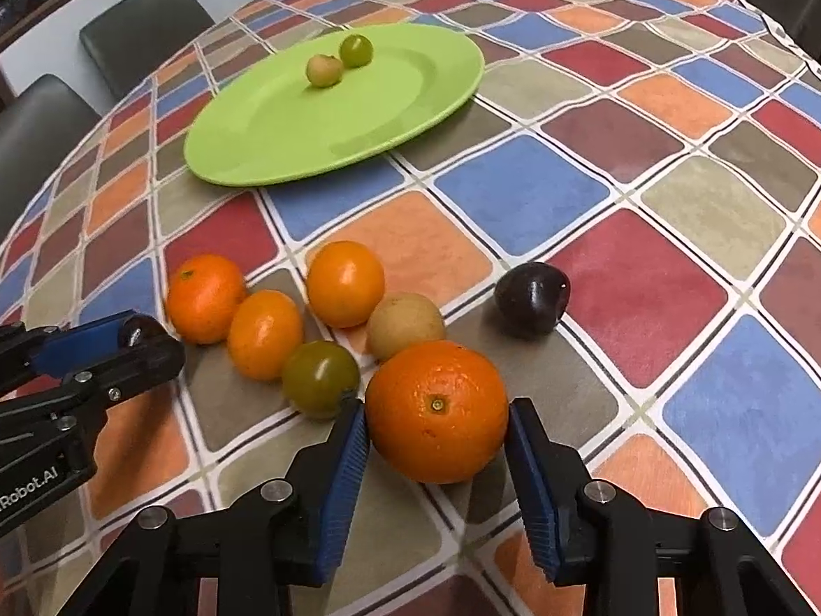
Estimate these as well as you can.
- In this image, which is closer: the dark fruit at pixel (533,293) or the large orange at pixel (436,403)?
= large orange
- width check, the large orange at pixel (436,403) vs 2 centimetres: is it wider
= Yes
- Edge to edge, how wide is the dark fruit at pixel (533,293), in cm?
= 2.6
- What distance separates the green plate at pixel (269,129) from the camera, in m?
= 0.275
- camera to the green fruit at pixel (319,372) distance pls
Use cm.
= 14.0
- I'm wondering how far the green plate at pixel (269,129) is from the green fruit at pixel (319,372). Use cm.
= 21.3
